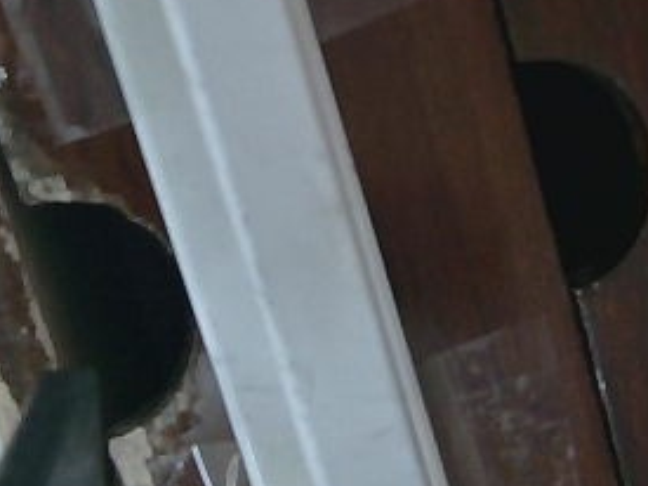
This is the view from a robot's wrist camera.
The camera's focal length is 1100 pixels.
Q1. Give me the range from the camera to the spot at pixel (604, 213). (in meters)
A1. 0.183 m

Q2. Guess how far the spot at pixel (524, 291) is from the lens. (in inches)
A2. 7.2 in

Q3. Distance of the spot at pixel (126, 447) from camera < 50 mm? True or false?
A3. False

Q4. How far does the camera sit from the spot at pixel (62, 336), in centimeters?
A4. 17.1 cm

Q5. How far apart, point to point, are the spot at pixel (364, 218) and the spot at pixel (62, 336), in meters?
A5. 0.050 m

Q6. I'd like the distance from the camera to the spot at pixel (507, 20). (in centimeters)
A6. 17.3 cm

